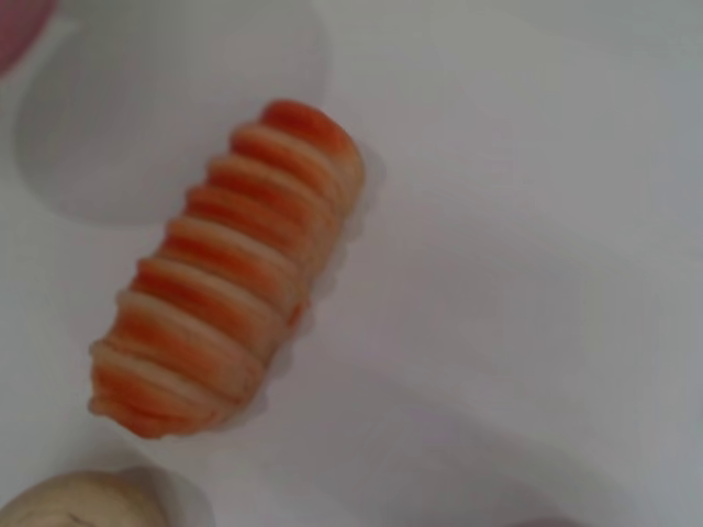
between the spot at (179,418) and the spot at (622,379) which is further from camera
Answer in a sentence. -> Depth comparison of the spot at (179,418) and the spot at (622,379): the farther is the spot at (622,379).
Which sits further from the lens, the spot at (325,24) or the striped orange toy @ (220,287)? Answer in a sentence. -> For the striped orange toy @ (220,287) versus the spot at (325,24), the deeper object is the spot at (325,24).
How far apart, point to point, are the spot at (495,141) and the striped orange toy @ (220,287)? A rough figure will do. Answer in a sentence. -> The distance of the spot at (495,141) from the striped orange toy @ (220,287) is about 6 inches.
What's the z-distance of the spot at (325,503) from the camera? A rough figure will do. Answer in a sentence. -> Measured from the camera, the spot at (325,503) is 9 inches away.
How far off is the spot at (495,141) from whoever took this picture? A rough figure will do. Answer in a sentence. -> From the viewpoint of this photo, the spot at (495,141) is 11 inches away.
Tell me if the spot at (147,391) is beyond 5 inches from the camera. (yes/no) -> yes
